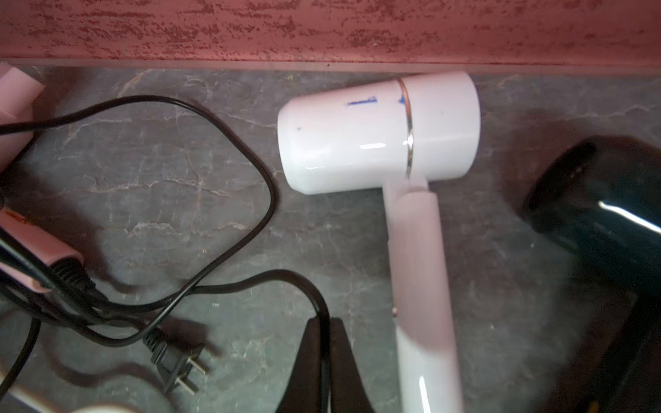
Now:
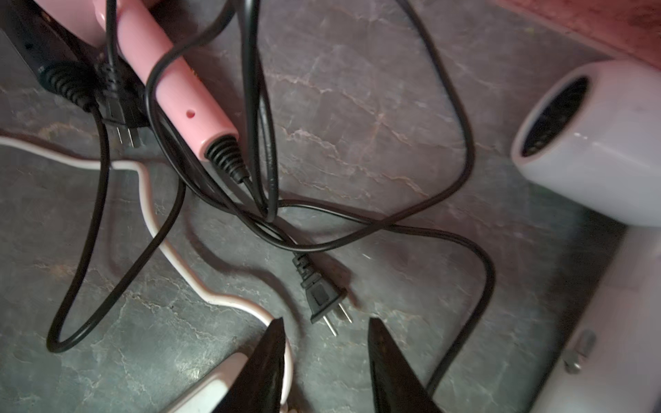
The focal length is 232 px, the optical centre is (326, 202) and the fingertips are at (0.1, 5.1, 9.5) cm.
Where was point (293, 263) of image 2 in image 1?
[145, 344]
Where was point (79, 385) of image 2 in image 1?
out of view
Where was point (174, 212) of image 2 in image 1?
[24, 353]
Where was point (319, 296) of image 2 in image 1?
[168, 365]
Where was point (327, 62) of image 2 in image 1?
[149, 162]
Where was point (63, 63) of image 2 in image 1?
out of view
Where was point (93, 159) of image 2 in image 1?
out of view
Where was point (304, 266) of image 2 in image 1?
[152, 343]
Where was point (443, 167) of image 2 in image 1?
[257, 201]
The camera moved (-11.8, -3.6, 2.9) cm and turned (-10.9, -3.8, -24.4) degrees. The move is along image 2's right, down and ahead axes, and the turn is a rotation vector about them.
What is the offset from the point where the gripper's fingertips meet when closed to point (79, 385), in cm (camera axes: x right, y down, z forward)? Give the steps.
Same point in image 1: out of view, so can't triangulate
Depth by eye ≈ 16.6 cm
Right of the camera ≈ -17.8 cm
Down from the camera ≈ 12.3 cm
Offset = (right, down, depth) - fingertips = (-17.8, 12.3, 16.6) - (0.1, 5.1, 9.5) = (-17.9, 7.2, 7.1) cm
Between the fingers? no
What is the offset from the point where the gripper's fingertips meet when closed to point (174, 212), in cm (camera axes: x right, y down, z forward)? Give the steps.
Same point in image 1: (24, 353)
Lens distortion: small
Without the rotation = (24, 353) rotated by (10.9, 3.8, 24.4) degrees = (53, 176)
Parallax in x = 53 - 174 = -121 px
Pixels from centre = 53 - 326 = -273 px
Depth = (focal length · move right - pixels from centre · move ahead) / parallax = (232 · (-11.8) - (-273) · 2.9) / (-121) = (-2737.6 - (-791.7)) / (-121) = -1945.9 / (-121) = 16.1 cm
Right of the camera = (x - centre x) · depth / focal length = (174 - 326) · 16.1 / 232 = -10.5 cm
Down from the camera = (y - centre y) · depth / focal length = (212 - 202) · 16.1 / 232 = 0.7 cm
Offset = (right, down, depth) - fingertips = (-10.5, 0.7, 16.1) - (0.1, 5.1, 9.5) = (-10.6, -4.4, 6.6) cm
Between the fingers? no
